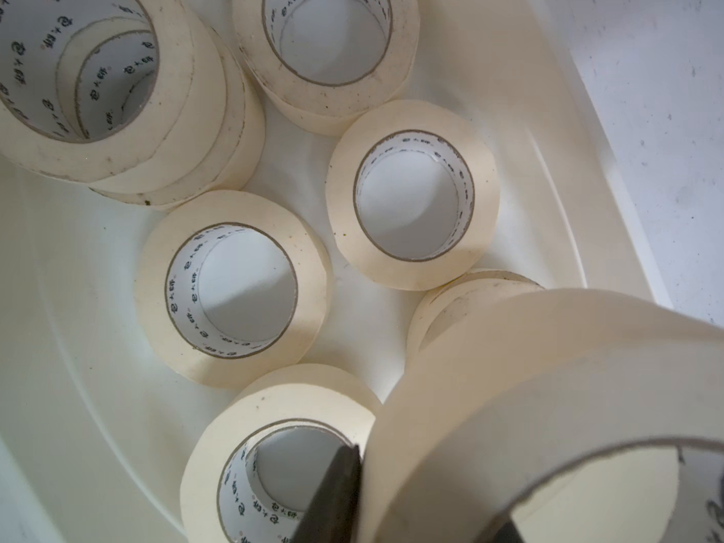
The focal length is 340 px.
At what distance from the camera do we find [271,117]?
0.254m

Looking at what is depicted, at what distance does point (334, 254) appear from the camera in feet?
0.845

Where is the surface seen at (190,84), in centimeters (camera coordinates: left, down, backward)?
(8.5, -8.9, -18.7)

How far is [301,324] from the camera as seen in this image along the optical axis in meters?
0.226

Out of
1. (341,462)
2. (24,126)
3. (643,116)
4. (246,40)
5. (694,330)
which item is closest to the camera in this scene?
(694,330)

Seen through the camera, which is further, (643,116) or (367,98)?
(643,116)

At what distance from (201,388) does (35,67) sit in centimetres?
19.7

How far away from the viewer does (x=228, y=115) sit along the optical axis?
22.1cm

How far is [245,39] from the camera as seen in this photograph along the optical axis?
221 mm

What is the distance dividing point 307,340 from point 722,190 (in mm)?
348

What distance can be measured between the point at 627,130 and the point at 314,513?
12.57 inches

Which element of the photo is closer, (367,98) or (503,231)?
(367,98)

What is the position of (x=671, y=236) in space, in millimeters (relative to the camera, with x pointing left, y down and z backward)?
(-253, -27, -248)

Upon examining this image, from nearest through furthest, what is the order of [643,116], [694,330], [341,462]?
[694,330] < [341,462] < [643,116]

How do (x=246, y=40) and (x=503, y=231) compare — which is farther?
(x=503, y=231)

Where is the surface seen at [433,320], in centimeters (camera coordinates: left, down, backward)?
(-4.6, 2.8, -20.9)

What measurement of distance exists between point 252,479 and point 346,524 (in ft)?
0.650

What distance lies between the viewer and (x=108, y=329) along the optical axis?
10.48 inches

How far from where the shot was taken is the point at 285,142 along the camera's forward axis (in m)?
0.255

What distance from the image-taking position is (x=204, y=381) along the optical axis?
230mm

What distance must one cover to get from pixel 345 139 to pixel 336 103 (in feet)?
0.071

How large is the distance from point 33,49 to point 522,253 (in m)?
0.312

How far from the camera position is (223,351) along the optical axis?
0.783 ft
